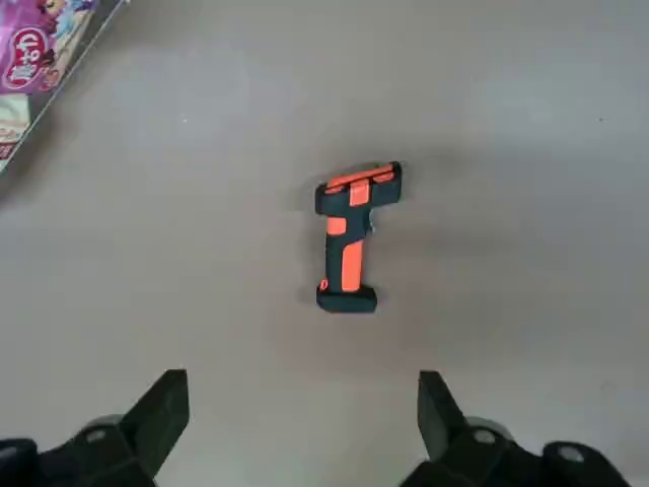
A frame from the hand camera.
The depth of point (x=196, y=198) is 50 centimetres.
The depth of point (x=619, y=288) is 55 centimetres.
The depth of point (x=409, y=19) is 44 centimetres.
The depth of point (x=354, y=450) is 63 centimetres.
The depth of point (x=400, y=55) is 45 centimetres.
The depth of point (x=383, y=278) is 54 centimetres.
